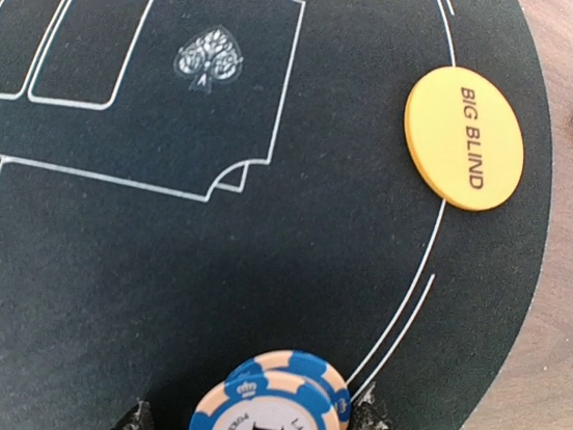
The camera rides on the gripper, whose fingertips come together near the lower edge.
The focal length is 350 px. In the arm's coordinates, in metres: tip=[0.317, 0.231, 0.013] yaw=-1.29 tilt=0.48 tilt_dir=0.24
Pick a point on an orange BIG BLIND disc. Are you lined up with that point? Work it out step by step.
Orange BIG BLIND disc: at (463, 138)
Spot straight below the gripper: (252, 422)
Gap right in the image ≈ 0.068 m
Gap up in the image ≈ 0.083 m
Image right, in the arm's axes = (cos(yaw), sin(yaw)) = (cos(-1.29), sin(-1.29)) = (0.277, -0.961)
Image up, in the arm's axes = (-sin(yaw), cos(yaw)) = (0.961, 0.277)
Move = gap right × image right + gap up × image up = 0.068 × (0.277, -0.961) + 0.083 × (0.961, 0.277) = (0.099, -0.042) m
New position = tip + move = (0.317, 0.231) + (0.099, -0.042) = (0.416, 0.189) m
Distance to move = √(0.099² + (-0.042)²) = 0.108 m
Lined up (within 0.02 m)? 0.108 ≥ 0.02, so no
